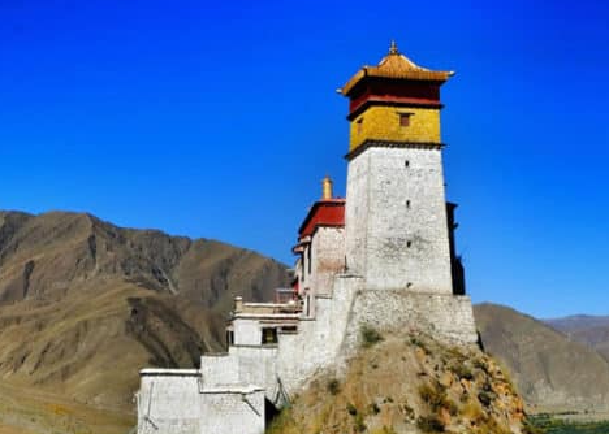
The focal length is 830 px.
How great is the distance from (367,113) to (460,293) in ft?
24.7

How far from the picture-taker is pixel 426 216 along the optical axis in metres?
29.6

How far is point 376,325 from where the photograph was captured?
28057 millimetres

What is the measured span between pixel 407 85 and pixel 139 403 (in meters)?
14.6

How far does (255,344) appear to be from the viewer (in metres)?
28.7

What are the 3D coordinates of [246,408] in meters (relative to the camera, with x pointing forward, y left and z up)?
(25.65, 1.79, -5.95)

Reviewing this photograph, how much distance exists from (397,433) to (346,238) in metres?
8.43

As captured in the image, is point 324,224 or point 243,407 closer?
point 243,407

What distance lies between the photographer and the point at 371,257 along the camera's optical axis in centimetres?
2888

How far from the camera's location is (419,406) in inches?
1016

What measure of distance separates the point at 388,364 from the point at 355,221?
592 centimetres

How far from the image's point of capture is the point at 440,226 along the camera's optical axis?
97.1 feet

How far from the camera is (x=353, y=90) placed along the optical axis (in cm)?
3140

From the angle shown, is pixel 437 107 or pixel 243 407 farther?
pixel 437 107

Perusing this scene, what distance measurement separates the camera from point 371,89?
30.1 metres

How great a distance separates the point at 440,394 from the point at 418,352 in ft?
5.38

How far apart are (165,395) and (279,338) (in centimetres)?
422

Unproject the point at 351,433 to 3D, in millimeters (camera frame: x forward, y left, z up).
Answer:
(25360, -1457, -6639)

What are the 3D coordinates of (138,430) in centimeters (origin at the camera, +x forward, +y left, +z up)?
(2652, 532, -687)

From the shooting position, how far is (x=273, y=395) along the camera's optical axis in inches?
1083
